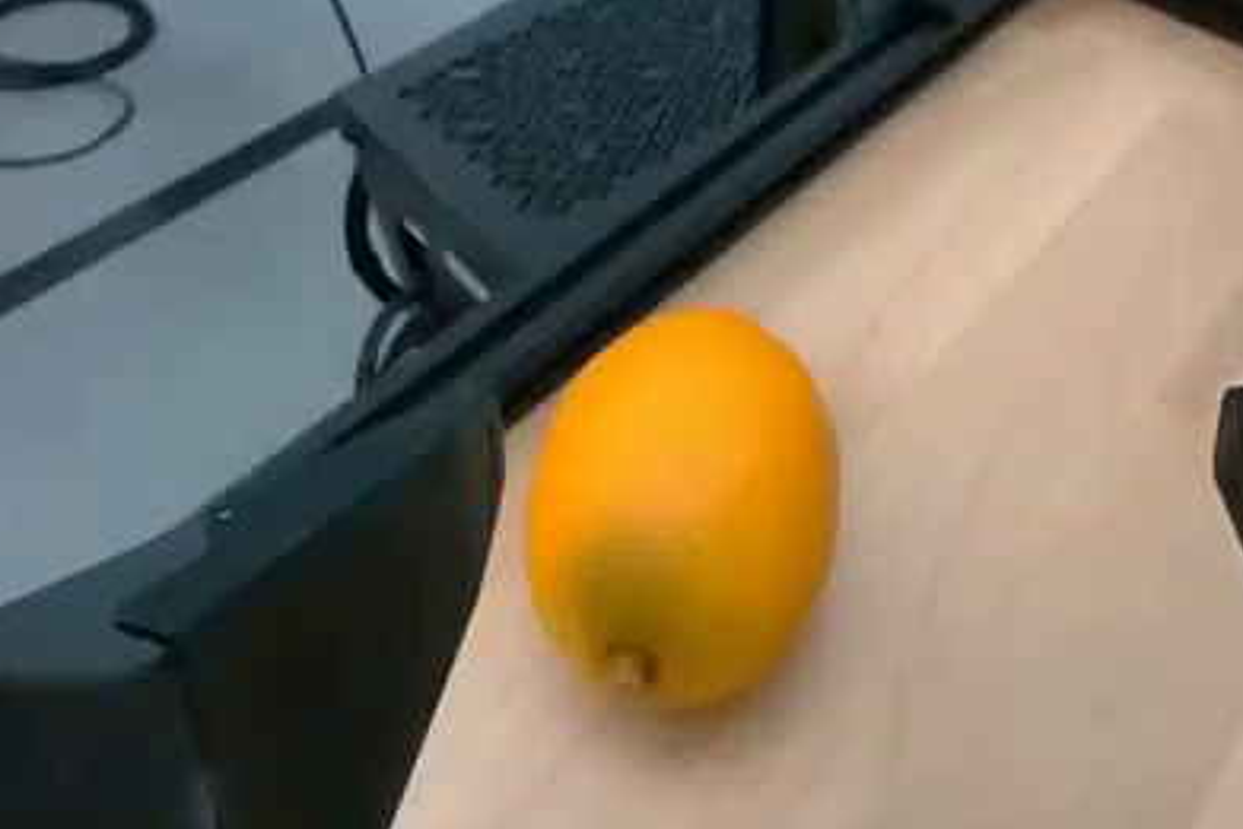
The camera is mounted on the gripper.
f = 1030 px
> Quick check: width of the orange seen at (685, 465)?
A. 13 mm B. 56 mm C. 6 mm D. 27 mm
B. 56 mm
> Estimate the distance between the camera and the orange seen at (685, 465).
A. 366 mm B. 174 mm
B. 174 mm
